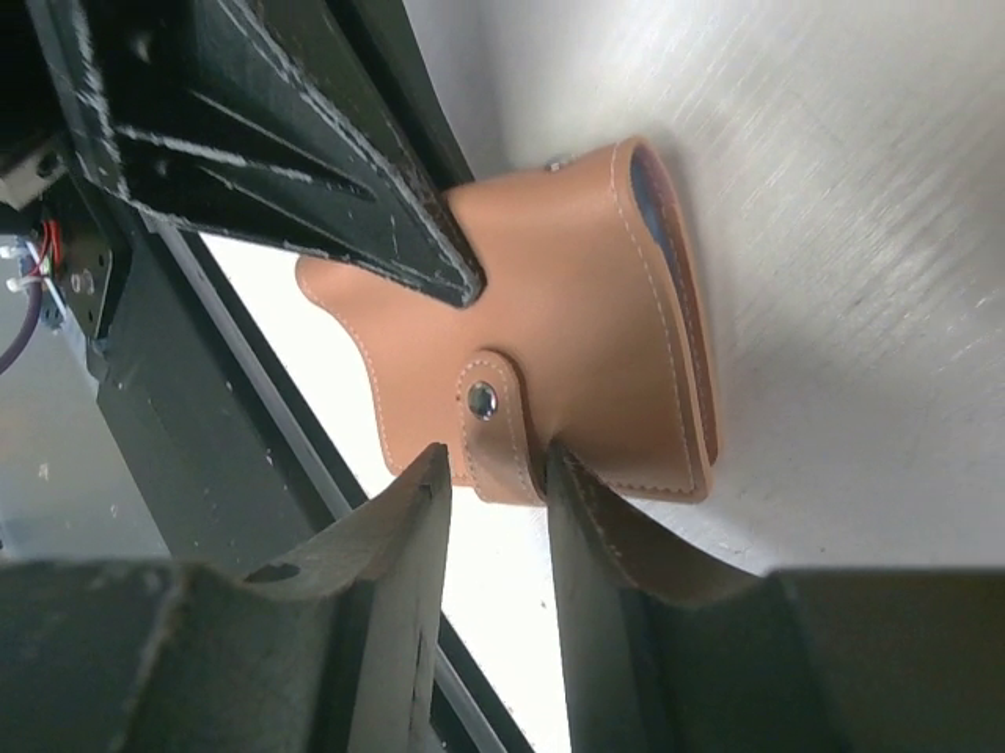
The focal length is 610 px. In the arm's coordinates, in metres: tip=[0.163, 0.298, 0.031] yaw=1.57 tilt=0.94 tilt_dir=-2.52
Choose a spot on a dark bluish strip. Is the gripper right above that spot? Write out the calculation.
Dark bluish strip: pixel (647, 195)
Spot straight below the gripper: (504, 455)
Offset right in the image ≈ 0.039 m
Offset up in the image ≈ 0.058 m
Image right, in the arm's axes = (cos(yaw), sin(yaw)) = (cos(1.57), sin(1.57)) = (0.001, 1.000)
Image up, in the arm's axes = (-sin(yaw), cos(yaw)) = (-1.000, 0.001)
Move = offset right * image right + offset up * image up = 0.039 * (0.001, 1.000) + 0.058 * (-1.000, 0.001) = (-0.058, 0.039) m
Target = tip + move = (0.163, 0.298) + (-0.058, 0.039) = (0.105, 0.337) m
Length of the move = sqrt((-0.058)^2 + 0.039^2) = 0.070 m
Lined up (within 0.02 m)? 0.070 >= 0.02, so no
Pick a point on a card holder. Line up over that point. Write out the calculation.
Card holder: pixel (581, 300)
Spot straight below the gripper: (504, 455)
Offset right in the image ≈ 0.026 m
Offset up in the image ≈ 0.039 m
Image right, in the arm's axes = (cos(yaw), sin(yaw)) = (cos(1.57), sin(1.57)) = (0.001, 1.000)
Image up, in the arm's axes = (-sin(yaw), cos(yaw)) = (-1.000, 0.001)
Move = offset right * image right + offset up * image up = 0.026 * (0.001, 1.000) + 0.039 * (-1.000, 0.001) = (-0.039, 0.026) m
Target = tip + move = (0.163, 0.298) + (-0.039, 0.026) = (0.124, 0.324) m
Length of the move = sqrt((-0.039)^2 + 0.026^2) = 0.047 m
Lined up already (within 0.02 m)? 0.047 >= 0.02, so no
